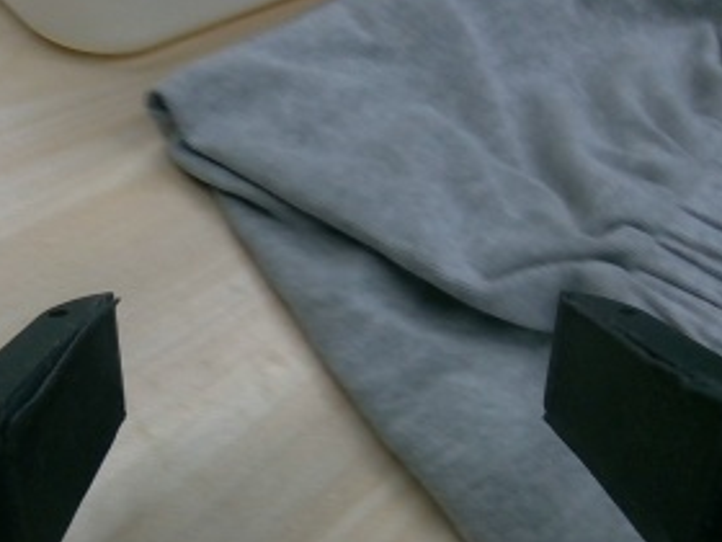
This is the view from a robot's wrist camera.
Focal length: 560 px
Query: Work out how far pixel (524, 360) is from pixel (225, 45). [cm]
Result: Roughly 15.4 cm.
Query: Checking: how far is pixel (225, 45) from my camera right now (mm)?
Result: Approximately 207 mm.
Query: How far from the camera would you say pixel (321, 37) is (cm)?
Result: It's about 18.7 cm away.
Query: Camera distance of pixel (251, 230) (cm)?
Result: I'd estimate 15.7 cm.
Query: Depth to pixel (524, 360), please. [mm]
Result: 151 mm, roughly.
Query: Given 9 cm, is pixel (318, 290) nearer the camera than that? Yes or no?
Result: no
